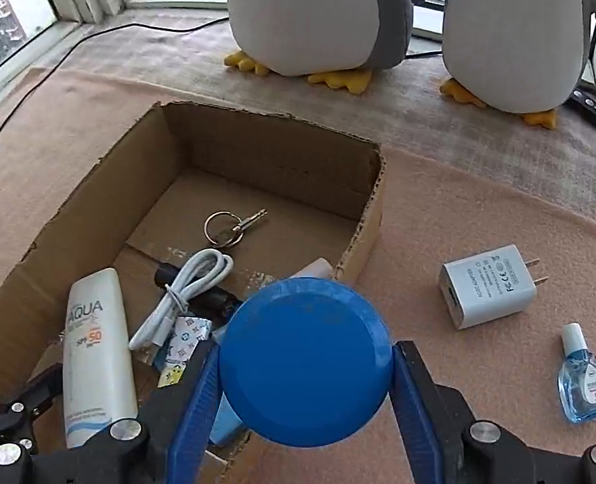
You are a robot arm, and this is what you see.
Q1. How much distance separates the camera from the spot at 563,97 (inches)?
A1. 10.7 in

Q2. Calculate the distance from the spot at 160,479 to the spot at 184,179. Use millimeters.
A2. 259 mm

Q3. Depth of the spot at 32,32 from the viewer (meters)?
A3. 0.513 m

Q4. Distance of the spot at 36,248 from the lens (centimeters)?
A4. 21.3 cm

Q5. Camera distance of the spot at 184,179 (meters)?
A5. 0.300 m

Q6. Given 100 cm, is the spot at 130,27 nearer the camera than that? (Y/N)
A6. Y

